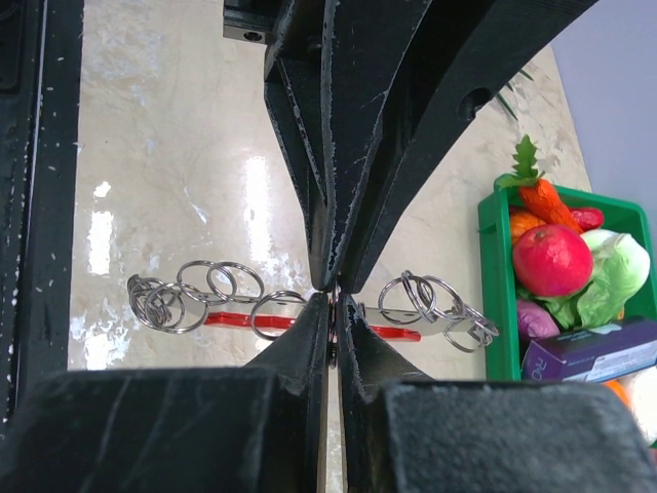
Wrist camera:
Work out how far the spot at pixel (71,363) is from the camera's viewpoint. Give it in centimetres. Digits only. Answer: 36.0
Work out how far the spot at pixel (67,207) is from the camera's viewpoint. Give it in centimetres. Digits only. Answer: 39.4
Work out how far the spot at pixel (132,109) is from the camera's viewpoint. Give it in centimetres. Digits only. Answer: 43.7
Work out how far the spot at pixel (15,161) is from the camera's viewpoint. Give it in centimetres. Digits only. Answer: 38.6
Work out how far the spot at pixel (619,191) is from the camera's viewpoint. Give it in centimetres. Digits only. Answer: 59.2
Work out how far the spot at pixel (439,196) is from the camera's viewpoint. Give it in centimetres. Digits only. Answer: 53.4
